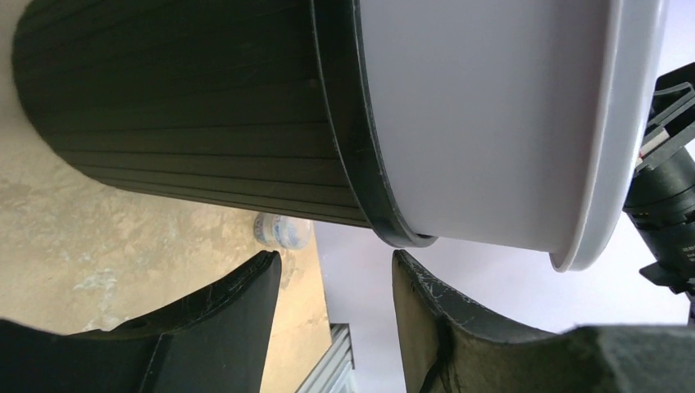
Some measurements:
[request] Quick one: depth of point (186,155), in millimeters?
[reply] 186 millimeters
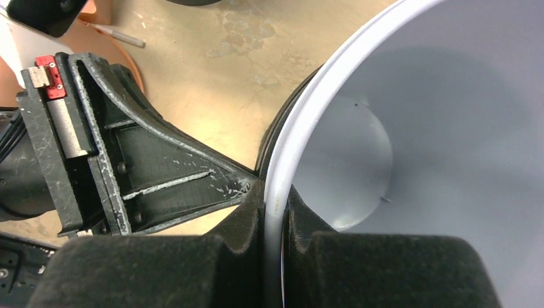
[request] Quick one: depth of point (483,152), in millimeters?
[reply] 185 millimeters
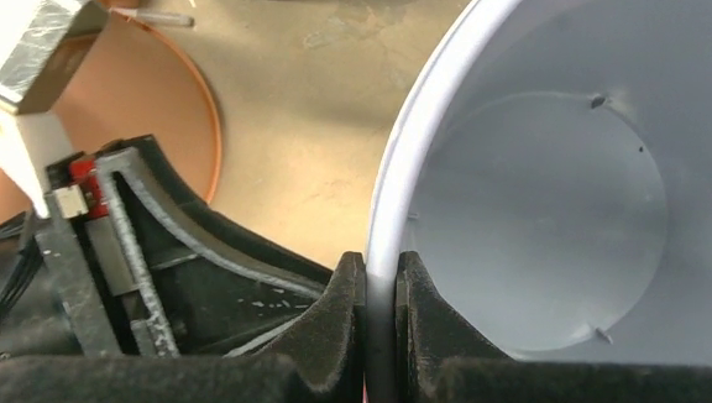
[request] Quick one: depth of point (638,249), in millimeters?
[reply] 215 millimeters
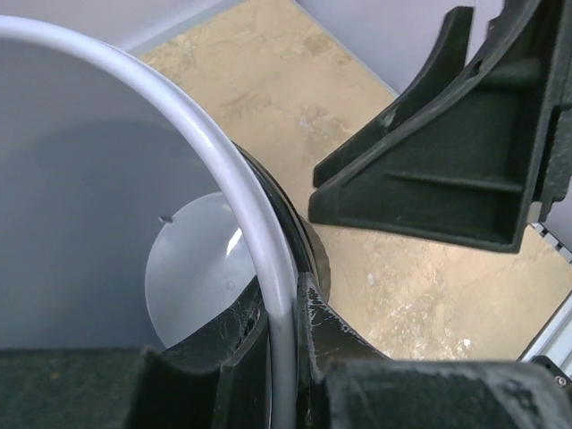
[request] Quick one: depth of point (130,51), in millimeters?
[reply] 626 millimeters
